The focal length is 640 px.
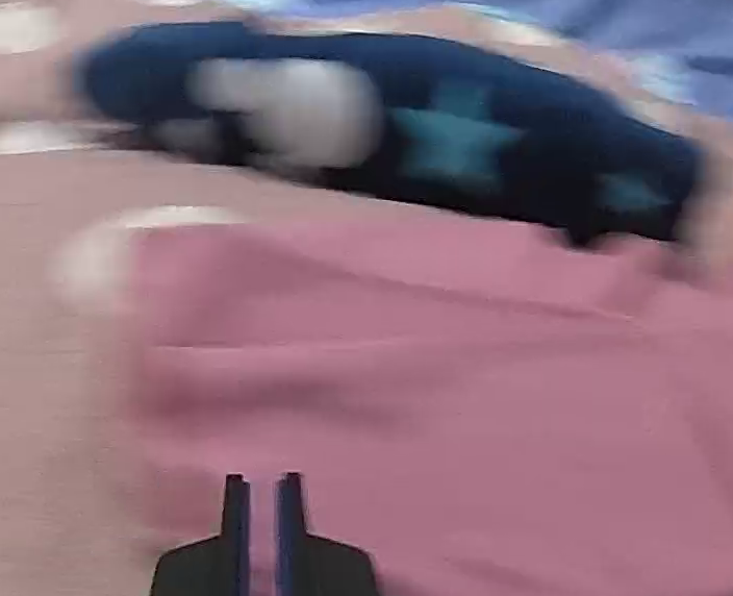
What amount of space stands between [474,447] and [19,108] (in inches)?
13.21

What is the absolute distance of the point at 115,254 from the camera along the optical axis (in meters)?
0.220

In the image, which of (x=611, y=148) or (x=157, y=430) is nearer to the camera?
(x=157, y=430)

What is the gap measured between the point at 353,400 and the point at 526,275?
0.377 feet

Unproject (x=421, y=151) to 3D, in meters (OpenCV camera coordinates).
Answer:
(0.029, -0.073, 0.318)

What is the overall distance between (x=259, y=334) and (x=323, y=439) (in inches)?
1.62

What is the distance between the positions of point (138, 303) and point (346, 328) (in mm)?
66

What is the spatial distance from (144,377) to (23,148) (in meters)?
0.228

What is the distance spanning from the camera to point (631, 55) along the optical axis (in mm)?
861

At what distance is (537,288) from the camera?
0.261 metres

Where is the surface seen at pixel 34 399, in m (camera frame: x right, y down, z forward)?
(-0.094, 0.029, 0.165)

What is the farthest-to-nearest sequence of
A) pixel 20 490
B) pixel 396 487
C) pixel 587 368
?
pixel 587 368 > pixel 396 487 > pixel 20 490

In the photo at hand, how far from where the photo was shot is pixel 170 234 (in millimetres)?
209

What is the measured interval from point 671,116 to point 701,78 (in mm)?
428

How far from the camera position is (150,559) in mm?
138

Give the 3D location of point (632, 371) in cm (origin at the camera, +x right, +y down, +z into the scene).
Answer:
(10.2, 2.6, 22.9)

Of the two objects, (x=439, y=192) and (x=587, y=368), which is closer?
(x=587, y=368)

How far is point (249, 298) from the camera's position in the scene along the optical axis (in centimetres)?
20.5

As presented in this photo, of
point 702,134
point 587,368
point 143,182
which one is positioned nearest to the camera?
point 587,368

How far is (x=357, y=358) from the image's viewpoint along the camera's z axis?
19.5cm

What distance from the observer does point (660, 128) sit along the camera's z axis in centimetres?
30.4

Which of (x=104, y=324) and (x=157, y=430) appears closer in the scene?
(x=157, y=430)

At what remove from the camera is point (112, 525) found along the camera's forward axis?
14.2cm
